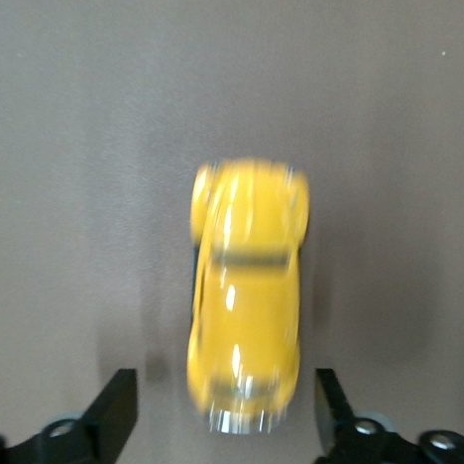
Prompt: Does the yellow beetle car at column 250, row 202 lie left or right of the jaws?
Response: right

